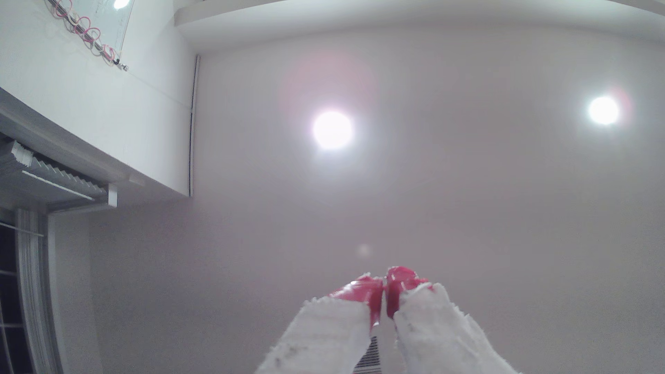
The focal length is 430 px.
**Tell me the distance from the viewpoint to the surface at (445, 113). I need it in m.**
Looks like 1.77 meters.

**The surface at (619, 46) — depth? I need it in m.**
Close to 1.71 meters.

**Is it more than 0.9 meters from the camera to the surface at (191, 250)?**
yes

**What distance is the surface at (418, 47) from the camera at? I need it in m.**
It's about 1.84 meters away.

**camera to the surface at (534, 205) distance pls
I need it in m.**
Its depth is about 1.65 meters.

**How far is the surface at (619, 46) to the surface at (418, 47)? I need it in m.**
Best guess: 1.17 meters.

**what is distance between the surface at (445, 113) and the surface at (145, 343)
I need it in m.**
Just about 1.77 meters.

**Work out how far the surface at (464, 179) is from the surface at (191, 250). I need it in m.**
Best guess: 1.23 meters.

